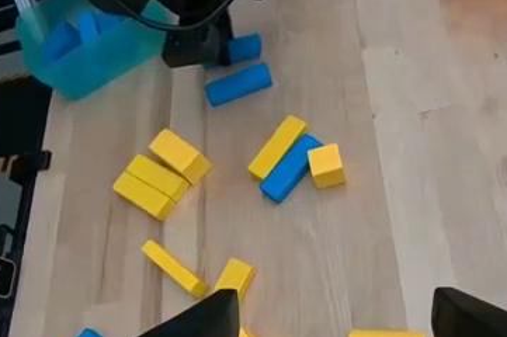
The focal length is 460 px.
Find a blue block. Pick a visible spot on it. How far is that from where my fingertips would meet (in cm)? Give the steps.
Where the fingertips would meet: pixel (339, 307), depth: about 10.9 cm
Blue block: pixel (288, 172), depth: about 45.7 cm
Ahead = object depth - fingertip depth = 45.7 - 10.9 = 34.8 cm
Right of the fingertips: about -1.7 cm
Down from the fingertips: about -7.6 cm
Straight-line distance = sqrt(ahead^2 + right^2 + down^2) = sqrt(34.8^2 + (-1.7)^2 + (-7.6)^2) = 35.7 cm
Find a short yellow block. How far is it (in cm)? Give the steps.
Location: (170, 148)
Edge pixels: (157, 136), (203, 174)
Size in the image = sqrt((203 - 157)^2 + (174 - 136)^2) = 60 px
True size: about 6.6 cm
Distance from the camera = focal length * true size / size in the image = 460 * 6.6 / 60 = 50.6 cm
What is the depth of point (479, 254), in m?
0.39
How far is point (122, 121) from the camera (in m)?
0.56
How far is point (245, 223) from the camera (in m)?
0.46
